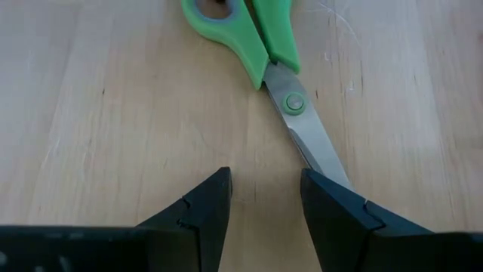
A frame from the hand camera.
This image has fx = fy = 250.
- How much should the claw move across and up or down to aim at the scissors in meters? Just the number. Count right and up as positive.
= 0.012, 0.035
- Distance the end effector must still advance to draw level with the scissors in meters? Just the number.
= 0.012
